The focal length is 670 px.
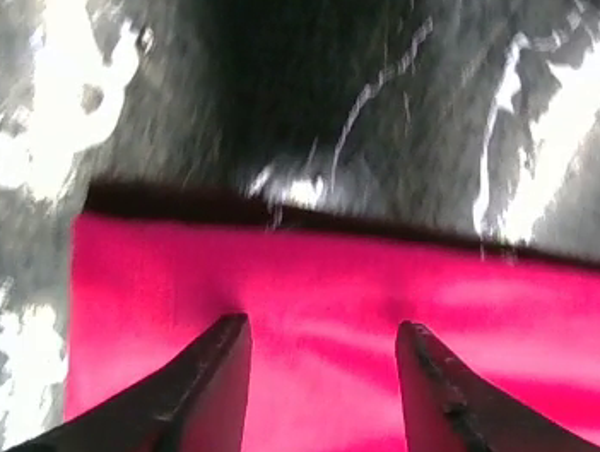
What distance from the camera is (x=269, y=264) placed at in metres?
0.142

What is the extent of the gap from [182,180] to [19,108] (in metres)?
0.032

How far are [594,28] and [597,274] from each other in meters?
0.061

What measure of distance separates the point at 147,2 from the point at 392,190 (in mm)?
60

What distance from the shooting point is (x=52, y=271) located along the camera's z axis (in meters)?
0.149

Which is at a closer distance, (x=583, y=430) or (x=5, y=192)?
(x=5, y=192)

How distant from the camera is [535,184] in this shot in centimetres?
14.0

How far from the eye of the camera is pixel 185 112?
0.128 m

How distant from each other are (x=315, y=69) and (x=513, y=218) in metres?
0.056

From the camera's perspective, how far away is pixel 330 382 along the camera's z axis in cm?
15.7

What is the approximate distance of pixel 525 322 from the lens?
0.497ft

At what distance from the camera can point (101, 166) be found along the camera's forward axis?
13.4 centimetres

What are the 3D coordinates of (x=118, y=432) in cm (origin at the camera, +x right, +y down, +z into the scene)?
(-2.2, 2.5, 8.2)

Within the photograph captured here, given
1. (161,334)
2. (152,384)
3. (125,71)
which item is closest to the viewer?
(152,384)

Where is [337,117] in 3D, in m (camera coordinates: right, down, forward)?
(0.007, -0.021, 0.130)

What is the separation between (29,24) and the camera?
0.117m

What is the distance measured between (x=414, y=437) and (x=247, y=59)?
76mm

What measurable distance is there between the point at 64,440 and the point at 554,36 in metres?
0.105

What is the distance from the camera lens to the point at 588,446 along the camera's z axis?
0.078m

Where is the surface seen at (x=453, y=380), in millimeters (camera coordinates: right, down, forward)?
(24, 24, 102)

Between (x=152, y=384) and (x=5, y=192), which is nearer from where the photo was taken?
(x=152, y=384)

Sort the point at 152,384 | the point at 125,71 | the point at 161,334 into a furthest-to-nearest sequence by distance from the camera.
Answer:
the point at 161,334
the point at 125,71
the point at 152,384
